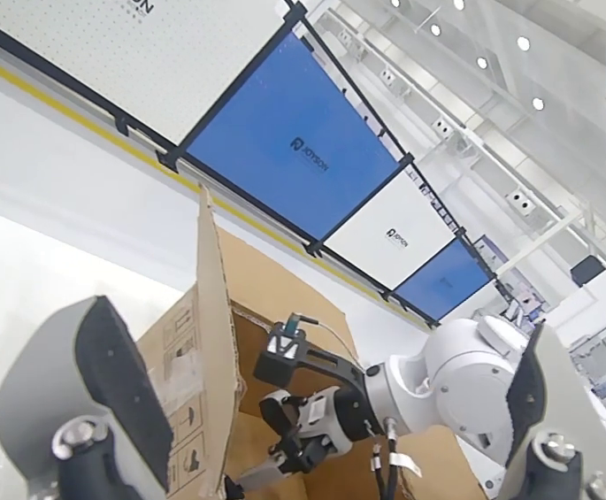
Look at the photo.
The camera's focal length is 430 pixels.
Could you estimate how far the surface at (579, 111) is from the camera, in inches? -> About 320.7 inches.
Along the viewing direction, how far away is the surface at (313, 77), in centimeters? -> I'd estimate 265.6 centimeters.
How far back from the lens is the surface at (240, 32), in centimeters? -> The depth is 232.9 centimeters.
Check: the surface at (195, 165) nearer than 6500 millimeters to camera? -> yep
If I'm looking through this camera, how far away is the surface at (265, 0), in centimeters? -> I'd estimate 227.6 centimeters.
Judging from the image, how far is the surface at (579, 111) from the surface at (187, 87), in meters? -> I'd say 8.477 meters.
